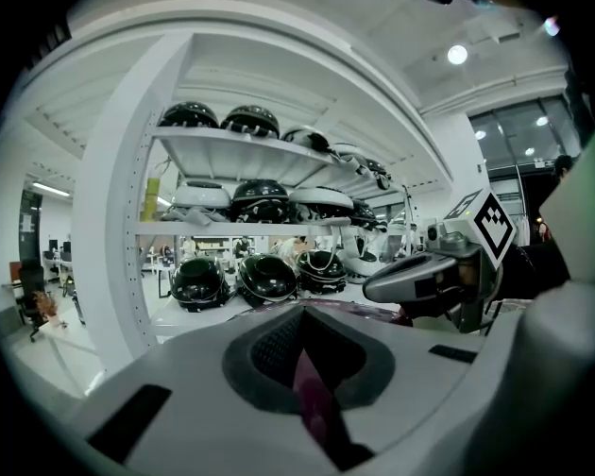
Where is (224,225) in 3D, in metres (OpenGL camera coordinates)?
(-0.289, 0.050, -0.530)

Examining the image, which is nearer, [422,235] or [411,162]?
[411,162]

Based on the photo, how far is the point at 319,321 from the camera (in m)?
0.089

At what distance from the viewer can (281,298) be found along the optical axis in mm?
686

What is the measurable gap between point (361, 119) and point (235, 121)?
68.22 inches

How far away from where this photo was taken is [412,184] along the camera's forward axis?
3358 mm

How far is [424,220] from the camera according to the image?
3.151 metres

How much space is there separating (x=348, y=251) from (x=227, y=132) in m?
0.859

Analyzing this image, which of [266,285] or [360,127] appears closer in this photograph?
[266,285]

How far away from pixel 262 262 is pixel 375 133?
2.286 m

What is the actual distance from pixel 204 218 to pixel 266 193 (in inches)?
10.80

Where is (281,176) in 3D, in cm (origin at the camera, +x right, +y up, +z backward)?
(-12.1, 47.5, -104.1)

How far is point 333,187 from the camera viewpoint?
1298mm

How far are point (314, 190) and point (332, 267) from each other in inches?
19.14

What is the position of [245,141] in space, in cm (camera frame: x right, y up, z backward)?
(-23.7, 43.3, -54.8)

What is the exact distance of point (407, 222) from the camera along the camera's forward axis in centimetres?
120.0

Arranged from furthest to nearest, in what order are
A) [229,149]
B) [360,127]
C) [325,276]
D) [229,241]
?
[229,241] > [360,127] > [325,276] > [229,149]

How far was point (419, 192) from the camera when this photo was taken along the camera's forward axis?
3.363 metres

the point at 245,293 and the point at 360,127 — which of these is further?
the point at 360,127

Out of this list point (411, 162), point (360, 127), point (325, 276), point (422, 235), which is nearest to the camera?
point (325, 276)

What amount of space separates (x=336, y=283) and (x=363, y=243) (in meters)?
0.300

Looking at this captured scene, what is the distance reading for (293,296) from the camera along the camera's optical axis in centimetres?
74.3

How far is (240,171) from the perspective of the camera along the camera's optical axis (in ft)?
3.020
